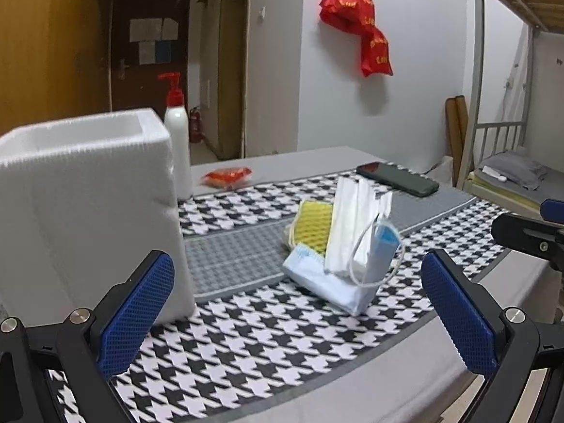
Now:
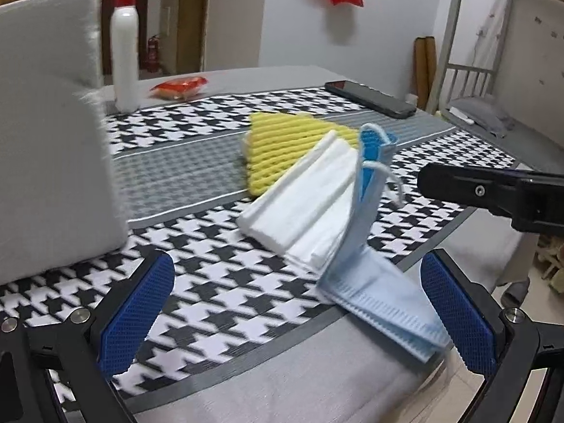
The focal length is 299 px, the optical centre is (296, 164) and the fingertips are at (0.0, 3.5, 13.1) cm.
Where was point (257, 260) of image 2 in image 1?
[295, 327]
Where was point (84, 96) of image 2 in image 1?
[167, 213]
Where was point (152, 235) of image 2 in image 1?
[213, 307]
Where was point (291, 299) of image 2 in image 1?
[318, 355]
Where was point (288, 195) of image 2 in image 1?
[322, 276]
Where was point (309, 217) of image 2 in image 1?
[338, 294]
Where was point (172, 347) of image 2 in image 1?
[228, 386]
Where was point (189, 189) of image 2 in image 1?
[241, 272]
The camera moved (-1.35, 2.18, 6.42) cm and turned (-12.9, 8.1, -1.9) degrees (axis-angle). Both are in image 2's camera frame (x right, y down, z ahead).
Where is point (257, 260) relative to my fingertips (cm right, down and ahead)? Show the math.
In image 1: (295, 327)
Lens distortion: too large to triangulate
Depth by eye ≈ 18.7 cm
Right of the camera ≈ -2.5 cm
Down from the camera ≈ 6.3 cm
Offset = (right, down, depth) - fingertips = (-2.5, 6.3, 18.7) - (0.0, 3.5, 13.1) = (-2.5, 2.8, 5.6) cm
Between the fingers? no
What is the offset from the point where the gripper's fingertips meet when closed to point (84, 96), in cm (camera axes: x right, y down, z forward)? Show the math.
In image 1: (167, 213)
Lens distortion: too large to triangulate
Depth by eye ≈ 11.8 cm
Right of the camera ≈ -10.5 cm
Down from the camera ≈ -3.4 cm
Offset = (right, down, depth) - fingertips = (-10.5, -3.4, 11.8) - (0.0, 3.5, 13.1) = (-10.5, -6.9, -1.3) cm
Between the fingers? no
